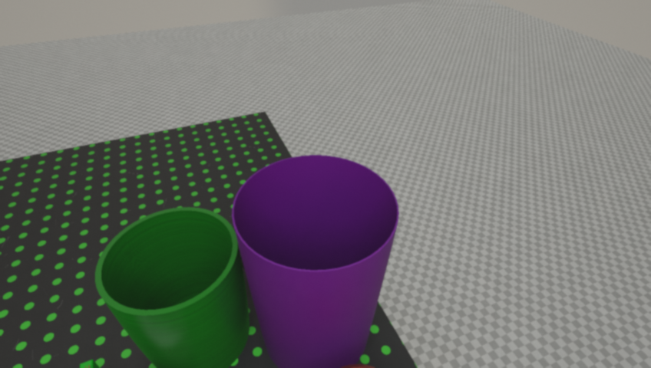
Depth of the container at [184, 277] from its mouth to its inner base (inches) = 5.3
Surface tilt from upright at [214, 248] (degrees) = 2
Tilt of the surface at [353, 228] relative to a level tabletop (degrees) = 88
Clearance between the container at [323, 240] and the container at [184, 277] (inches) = 0.2
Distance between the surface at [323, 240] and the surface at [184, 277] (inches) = 6.6
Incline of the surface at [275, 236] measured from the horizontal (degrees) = 88
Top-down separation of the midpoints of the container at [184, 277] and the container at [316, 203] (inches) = 5.1
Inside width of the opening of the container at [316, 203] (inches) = 5.1
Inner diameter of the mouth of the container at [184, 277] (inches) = 4.3
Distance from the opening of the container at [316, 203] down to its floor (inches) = 7.8
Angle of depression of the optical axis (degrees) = 41
